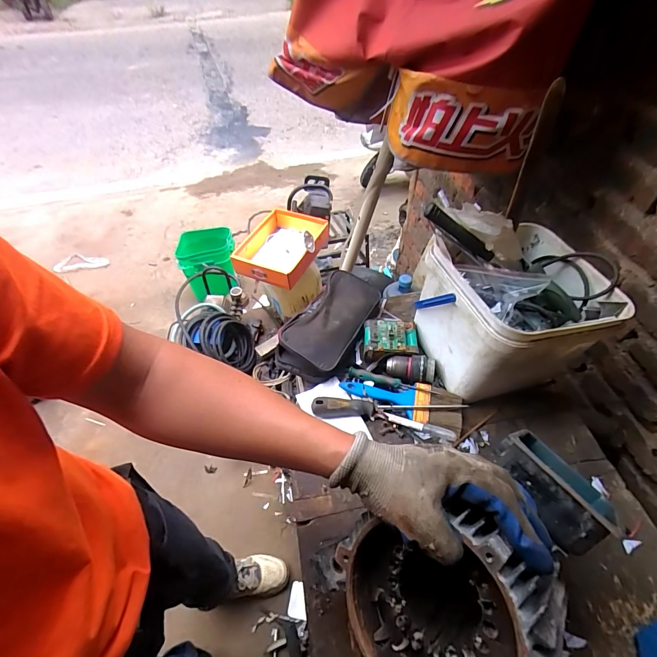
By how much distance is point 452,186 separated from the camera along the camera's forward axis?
1.035 m

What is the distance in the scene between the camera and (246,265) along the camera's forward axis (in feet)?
4.153

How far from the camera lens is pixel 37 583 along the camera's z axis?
0.784 ft

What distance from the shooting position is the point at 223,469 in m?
1.246

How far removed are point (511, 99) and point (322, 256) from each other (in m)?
1.810

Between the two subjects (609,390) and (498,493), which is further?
(609,390)

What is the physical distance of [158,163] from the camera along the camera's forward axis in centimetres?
228.1

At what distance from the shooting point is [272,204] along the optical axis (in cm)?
249.5

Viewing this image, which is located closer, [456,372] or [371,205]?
[456,372]

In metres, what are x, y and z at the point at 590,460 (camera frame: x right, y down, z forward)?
(0.366, 0.184, 0.493)

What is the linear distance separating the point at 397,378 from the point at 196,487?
0.938 m

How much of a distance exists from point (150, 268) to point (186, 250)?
1.163ft

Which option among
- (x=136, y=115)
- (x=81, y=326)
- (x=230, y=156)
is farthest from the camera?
(x=230, y=156)

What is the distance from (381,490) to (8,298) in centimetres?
27.5

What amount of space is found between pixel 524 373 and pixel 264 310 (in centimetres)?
134.3

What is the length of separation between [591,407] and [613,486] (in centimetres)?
23.8

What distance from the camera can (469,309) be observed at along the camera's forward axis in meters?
0.447

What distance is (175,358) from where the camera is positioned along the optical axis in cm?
30.6

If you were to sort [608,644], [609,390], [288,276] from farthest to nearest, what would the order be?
[288,276] → [609,390] → [608,644]

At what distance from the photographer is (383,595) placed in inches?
12.51

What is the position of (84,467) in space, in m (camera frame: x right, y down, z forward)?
(-0.259, 0.147, 0.376)

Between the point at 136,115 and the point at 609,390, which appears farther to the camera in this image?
the point at 136,115

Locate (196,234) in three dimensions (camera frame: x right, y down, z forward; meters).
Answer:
(-0.658, -0.468, 1.766)
